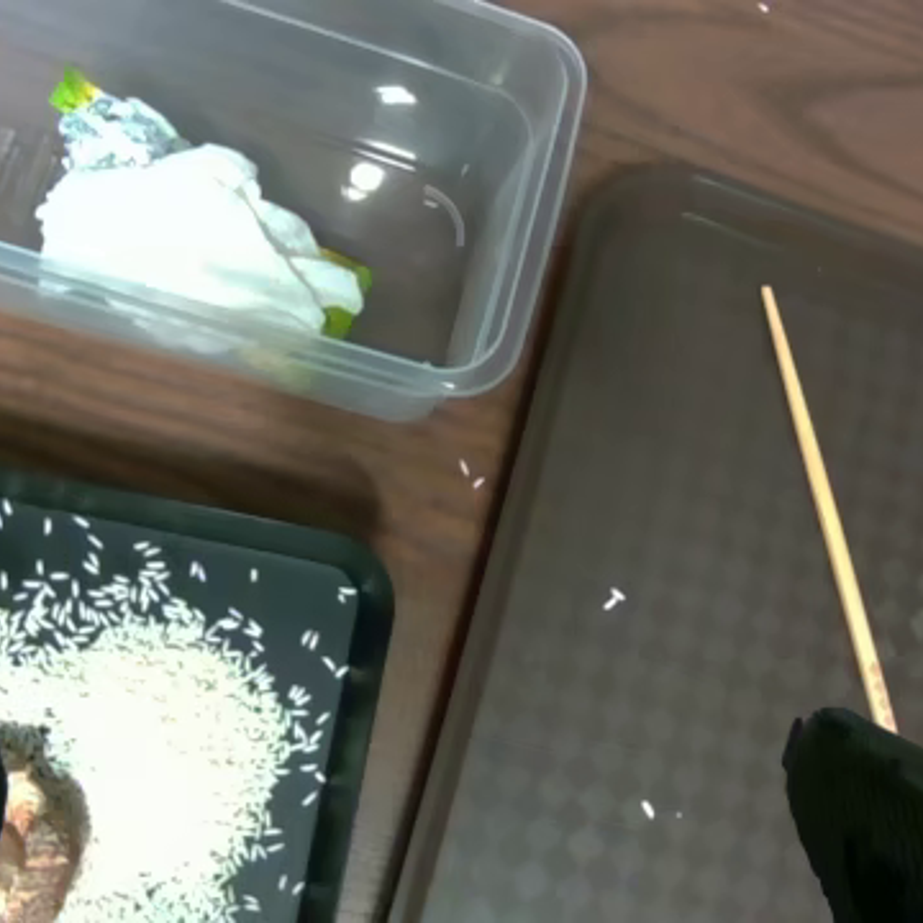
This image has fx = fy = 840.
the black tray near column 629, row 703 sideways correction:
Right: 9.5 centimeters.
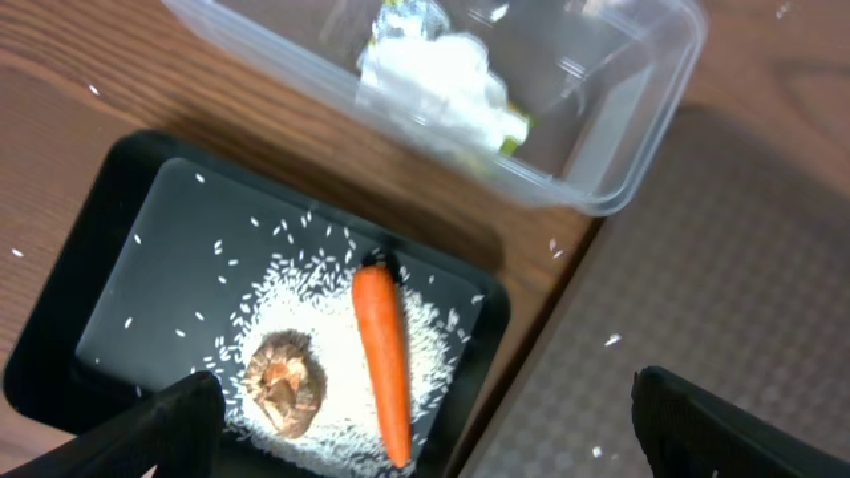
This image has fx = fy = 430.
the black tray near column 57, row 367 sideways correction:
Left: 24.4 centimeters.
